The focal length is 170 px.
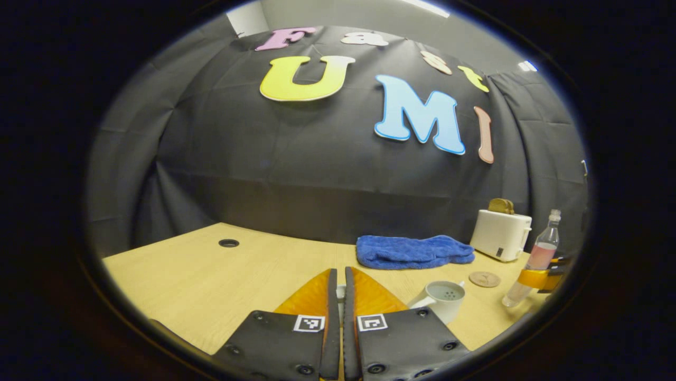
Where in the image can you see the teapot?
[443,299]

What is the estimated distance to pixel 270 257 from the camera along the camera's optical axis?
1.111ft

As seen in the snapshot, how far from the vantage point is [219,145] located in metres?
0.46

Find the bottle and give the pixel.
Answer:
[536, 259]

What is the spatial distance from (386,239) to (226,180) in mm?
570

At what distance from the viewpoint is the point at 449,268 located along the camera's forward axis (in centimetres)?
34.0

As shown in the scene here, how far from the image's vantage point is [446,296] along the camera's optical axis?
0.516 ft

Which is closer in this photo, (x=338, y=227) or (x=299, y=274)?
(x=299, y=274)

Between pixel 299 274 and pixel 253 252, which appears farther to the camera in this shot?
pixel 253 252

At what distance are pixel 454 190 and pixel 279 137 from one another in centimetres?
64.9

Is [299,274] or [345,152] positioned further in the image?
[345,152]

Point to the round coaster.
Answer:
(485,279)

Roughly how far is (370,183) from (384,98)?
36.1 cm

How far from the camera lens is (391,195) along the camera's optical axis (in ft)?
1.69

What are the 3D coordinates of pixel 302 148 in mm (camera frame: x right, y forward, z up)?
(-106, 488, 159)

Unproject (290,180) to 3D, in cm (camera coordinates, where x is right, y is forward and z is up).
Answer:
(-14.2, 49.3, 4.9)

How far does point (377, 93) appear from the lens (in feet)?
1.62

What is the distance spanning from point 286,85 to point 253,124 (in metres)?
0.19

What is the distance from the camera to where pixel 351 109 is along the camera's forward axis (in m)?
0.49

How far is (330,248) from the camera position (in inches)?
18.29
